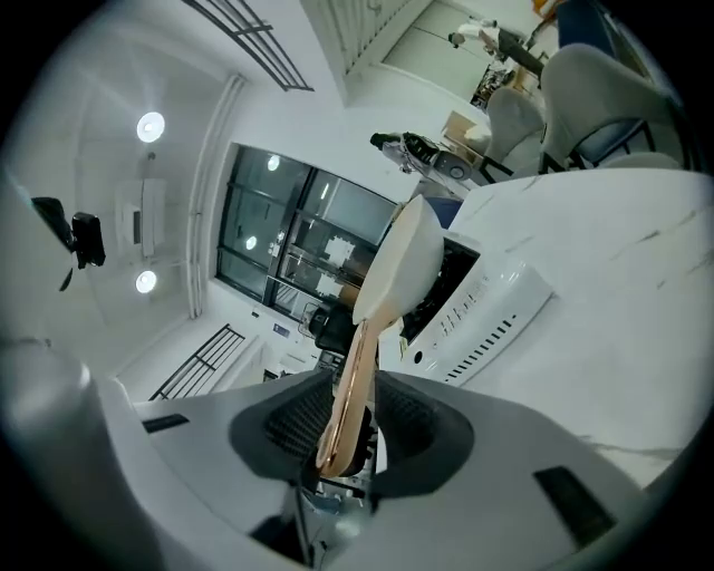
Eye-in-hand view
Question: please estimate depth for the spot at pixel 239,319
A. 198 cm
B. 406 cm
C. 1716 cm
D. 835 cm
Answer: B. 406 cm

Question: If I'm looking through this camera, how far away is the spot at pixel 426,145?
A. 246 cm
B. 139 cm
C. 44 cm
D. 78 cm
Answer: B. 139 cm

Question: What's the depth to the spot at pixel 382,181?
A. 529 cm
B. 244 cm
Answer: B. 244 cm

Question: The spot at pixel 339,339 vs the spot at pixel 261,196: is the first one nearer the camera?
A. No
B. Yes
Answer: B. Yes

Question: At what distance from the camera does the spot at pixel 325,177 appear?
A. 277 cm
B. 596 cm
C. 1284 cm
Answer: A. 277 cm

Question: Quick one: depth of the spot at pixel 374,220?
A. 200 cm
B. 300 cm
C. 450 cm
Answer: B. 300 cm

Question: In the actual world, the spot at pixel 339,339 is how far from the spot at pixel 239,319?
A. 386 cm
B. 827 cm
C. 1772 cm
Answer: A. 386 cm

